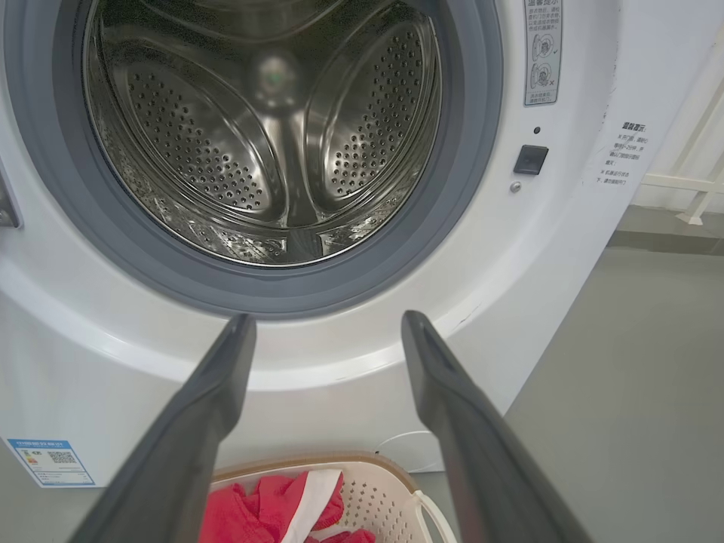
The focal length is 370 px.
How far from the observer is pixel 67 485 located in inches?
17.81

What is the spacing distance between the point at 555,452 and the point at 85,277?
70.2 cm

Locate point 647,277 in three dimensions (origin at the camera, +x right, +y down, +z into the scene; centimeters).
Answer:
(80.5, 1.6, 109.4)

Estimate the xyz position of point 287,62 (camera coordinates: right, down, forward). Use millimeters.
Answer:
(-98, -280, 473)

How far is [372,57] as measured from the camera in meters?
0.48

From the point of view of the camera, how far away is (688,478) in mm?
615

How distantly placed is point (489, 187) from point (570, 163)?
62mm

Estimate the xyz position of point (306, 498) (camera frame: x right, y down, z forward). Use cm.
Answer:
(-5.6, 22.9, 36.8)

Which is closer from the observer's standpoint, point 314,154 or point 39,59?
point 39,59

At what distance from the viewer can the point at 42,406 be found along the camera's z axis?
0.35 m

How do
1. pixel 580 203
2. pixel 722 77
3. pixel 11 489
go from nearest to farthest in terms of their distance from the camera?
pixel 580 203 < pixel 11 489 < pixel 722 77

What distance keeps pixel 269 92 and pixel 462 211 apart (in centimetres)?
34.7

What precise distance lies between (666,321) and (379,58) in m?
0.95

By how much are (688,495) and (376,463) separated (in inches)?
21.03

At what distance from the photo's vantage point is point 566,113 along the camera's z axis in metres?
0.28

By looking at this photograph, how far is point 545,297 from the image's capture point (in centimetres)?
36.8

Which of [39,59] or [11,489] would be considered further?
[11,489]

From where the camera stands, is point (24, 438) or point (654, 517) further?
point (654, 517)

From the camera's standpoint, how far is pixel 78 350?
314 mm

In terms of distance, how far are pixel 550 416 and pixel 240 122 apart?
715 mm

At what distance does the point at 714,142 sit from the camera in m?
1.18

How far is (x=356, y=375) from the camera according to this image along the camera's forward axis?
39.4 centimetres

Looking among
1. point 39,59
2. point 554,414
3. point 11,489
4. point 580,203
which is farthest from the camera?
point 554,414
